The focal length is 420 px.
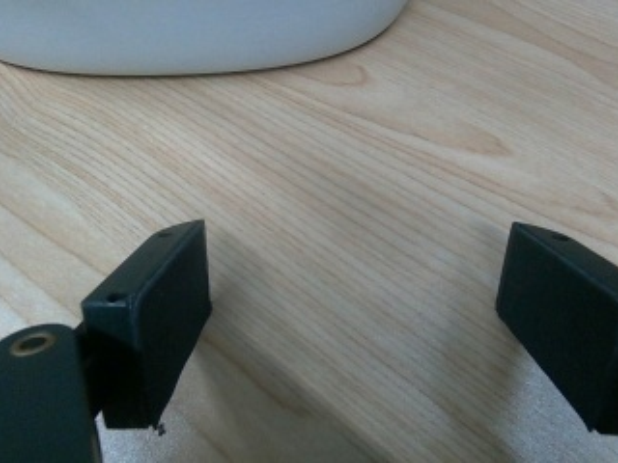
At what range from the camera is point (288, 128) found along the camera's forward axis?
0.132 m

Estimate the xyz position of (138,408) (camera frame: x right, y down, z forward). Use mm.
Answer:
(-27, 28, 66)

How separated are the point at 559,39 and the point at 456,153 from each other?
0.070 m

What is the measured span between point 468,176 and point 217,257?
0.076 metres

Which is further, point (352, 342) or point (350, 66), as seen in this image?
point (350, 66)

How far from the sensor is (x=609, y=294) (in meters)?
0.062

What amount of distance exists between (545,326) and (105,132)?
0.131m

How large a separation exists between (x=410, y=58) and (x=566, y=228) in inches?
3.03

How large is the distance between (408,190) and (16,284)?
0.354 ft

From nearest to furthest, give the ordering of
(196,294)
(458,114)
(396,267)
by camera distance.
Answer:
(196,294) → (396,267) → (458,114)

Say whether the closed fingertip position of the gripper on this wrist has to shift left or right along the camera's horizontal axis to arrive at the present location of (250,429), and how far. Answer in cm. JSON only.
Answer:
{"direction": "left", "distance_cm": 2.2}

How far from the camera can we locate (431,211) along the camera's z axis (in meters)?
0.117

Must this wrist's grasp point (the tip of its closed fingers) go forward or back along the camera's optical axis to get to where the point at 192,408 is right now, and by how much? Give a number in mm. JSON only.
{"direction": "back", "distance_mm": 19}

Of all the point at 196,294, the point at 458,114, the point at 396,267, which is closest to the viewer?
the point at 196,294

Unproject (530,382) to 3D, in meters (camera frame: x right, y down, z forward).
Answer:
(0.051, 0.035, 0.095)

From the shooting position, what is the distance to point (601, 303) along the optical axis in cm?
6.3

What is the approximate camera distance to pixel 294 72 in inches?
5.69

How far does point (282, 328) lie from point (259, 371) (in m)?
0.011

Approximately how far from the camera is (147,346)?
6.5 cm

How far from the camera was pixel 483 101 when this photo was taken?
0.450ft

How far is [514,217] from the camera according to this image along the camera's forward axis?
11.6 cm

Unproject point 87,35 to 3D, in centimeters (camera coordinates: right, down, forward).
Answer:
(-6.6, -5.9, 12.5)

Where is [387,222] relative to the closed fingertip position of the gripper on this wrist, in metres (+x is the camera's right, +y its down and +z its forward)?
(0.012, -0.009, 0.003)

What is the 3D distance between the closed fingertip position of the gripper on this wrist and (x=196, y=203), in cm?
4.5

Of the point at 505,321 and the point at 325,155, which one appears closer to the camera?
the point at 505,321

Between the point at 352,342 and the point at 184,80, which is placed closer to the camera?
the point at 352,342

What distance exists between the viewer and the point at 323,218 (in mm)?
117
